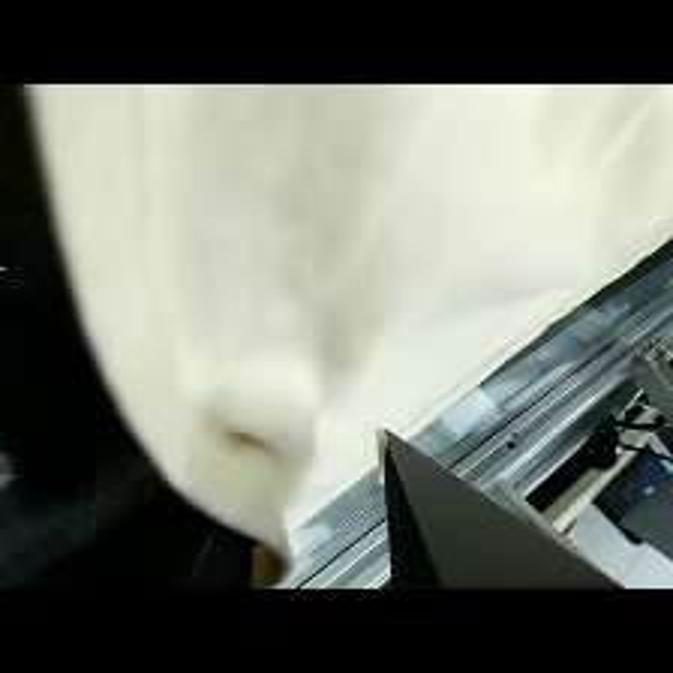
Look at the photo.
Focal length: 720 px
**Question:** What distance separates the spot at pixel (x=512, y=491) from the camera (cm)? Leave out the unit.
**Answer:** 39.7

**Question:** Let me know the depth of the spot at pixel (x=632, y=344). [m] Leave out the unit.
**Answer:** 0.477

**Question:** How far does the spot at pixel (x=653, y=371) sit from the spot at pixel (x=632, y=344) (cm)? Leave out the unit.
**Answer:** 2.8

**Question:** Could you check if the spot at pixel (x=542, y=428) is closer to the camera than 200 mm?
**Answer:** No.

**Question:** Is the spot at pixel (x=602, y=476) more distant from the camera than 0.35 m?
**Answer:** Yes.

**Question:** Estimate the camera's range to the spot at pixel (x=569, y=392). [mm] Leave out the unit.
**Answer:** 433

